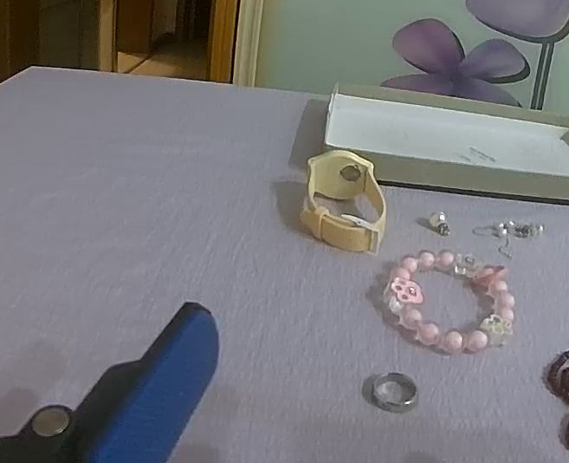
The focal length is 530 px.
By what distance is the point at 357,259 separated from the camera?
1.079 feet

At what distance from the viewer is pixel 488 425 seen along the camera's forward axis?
0.218 m

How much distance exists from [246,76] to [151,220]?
631 mm

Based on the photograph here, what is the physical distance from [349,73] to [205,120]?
0.482 m

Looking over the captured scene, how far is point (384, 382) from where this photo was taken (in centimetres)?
24.2

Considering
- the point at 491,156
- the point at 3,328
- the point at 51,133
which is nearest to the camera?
the point at 3,328

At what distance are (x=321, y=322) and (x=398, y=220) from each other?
0.125m

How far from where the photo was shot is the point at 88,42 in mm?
2454

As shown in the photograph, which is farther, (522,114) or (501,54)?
(501,54)

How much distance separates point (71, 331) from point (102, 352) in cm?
2.4

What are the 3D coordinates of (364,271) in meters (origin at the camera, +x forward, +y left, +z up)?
(0.319, -0.048, -0.024)

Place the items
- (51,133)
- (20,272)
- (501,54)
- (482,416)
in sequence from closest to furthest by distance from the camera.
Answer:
1. (482,416)
2. (20,272)
3. (51,133)
4. (501,54)

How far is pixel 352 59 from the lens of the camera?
904 millimetres

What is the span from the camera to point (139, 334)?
26.2cm

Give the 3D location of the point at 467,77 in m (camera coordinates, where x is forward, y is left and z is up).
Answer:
(0.895, -0.326, 0.279)

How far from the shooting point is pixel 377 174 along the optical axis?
412 millimetres

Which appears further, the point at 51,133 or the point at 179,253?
the point at 51,133

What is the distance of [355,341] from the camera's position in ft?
0.876

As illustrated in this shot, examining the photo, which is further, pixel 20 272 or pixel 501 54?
pixel 501 54

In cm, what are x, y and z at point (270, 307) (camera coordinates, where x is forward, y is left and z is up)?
(28.7, 0.8, -4.1)

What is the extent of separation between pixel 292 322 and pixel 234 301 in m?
0.035

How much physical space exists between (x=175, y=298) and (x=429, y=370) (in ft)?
0.453

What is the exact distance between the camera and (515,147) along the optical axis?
508mm
